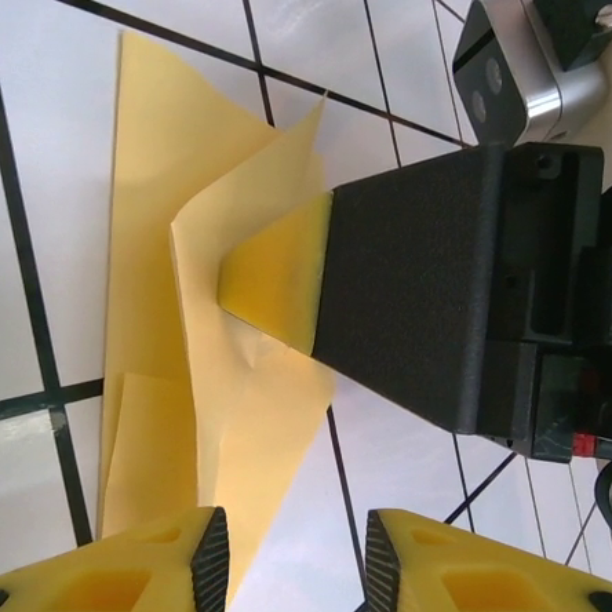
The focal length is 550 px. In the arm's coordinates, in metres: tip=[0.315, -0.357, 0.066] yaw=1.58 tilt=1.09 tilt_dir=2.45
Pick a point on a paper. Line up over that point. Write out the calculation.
Paper: pixel (161, 221)
Spot straight below the gripper: (111, 521)
Gap right in the picture ≈ 0.006 m
Gap up in the picture ≈ 0.079 m
Picture right, in the arm's axes = (cos(yaw), sin(yaw)) = (cos(1.58), sin(1.58)) = (-0.009, 1.000)
Picture up, in the arm's axes = (-sin(yaw), cos(yaw)) = (-1.000, -0.009)
Move = gap right · picture right + gap up · picture up = 0.006 · (-0.009, 1.000) + 0.079 · (-1.000, -0.009) = (-0.079, 0.005) m
New position = tip + move = (0.315, -0.357) + (-0.079, 0.005) = (0.236, -0.352) m
Distance to move = √((-0.079)² + 0.005²) = 0.079 m
Lined up before the move (within 0.02 m)? 0.079 ≥ 0.02, so no
